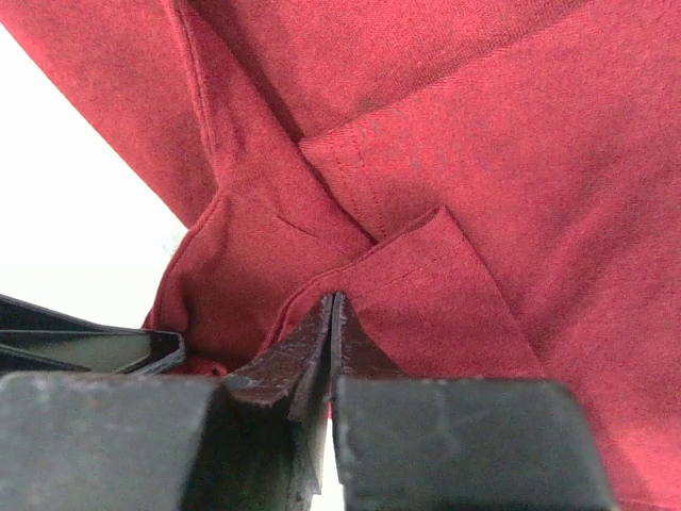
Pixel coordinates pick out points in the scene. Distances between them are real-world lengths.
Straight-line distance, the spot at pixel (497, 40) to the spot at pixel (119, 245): 18.0 centimetres.
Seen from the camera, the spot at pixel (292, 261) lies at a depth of 14.3 centimetres.
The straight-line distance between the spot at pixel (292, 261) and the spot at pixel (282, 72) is 5.9 centimetres.
